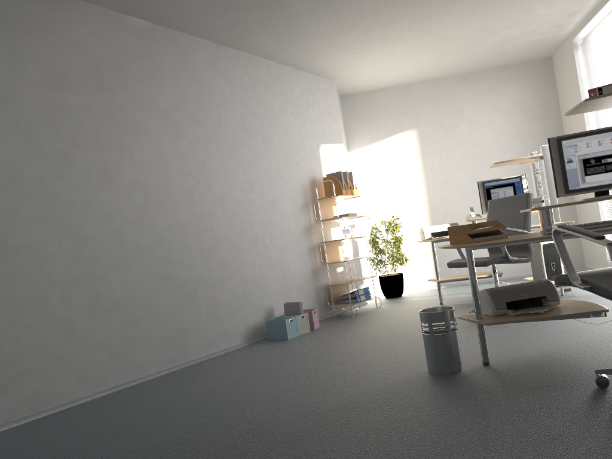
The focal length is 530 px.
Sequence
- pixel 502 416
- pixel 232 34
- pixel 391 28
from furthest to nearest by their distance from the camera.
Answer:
pixel 391 28 → pixel 232 34 → pixel 502 416

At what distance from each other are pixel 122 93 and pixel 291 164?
221 cm

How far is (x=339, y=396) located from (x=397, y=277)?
168 inches

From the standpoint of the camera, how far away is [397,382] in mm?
3071

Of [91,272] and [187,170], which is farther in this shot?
[187,170]

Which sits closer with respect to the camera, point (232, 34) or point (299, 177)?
point (232, 34)

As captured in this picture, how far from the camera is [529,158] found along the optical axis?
18.7 ft

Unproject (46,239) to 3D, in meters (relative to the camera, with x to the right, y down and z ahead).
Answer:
(-1.79, 0.07, 3.64)

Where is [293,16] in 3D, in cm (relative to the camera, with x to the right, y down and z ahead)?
(-11, -198, 493)

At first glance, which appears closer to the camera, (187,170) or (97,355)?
(97,355)

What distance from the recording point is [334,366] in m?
3.68

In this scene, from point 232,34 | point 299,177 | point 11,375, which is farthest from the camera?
point 299,177

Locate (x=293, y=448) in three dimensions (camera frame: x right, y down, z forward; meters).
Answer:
(-0.06, 0.94, 2.28)

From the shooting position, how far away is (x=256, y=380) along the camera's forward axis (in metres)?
3.60

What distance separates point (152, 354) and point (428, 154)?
5.01 metres

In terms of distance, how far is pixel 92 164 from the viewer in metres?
4.01

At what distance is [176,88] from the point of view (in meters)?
4.79

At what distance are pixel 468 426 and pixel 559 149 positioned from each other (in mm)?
1883

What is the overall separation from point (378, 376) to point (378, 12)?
11.6 feet

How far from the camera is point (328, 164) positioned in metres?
6.67

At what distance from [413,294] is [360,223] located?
51.8 inches

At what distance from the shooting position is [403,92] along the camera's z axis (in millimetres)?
7710

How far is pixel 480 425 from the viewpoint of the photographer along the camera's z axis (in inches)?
88.0
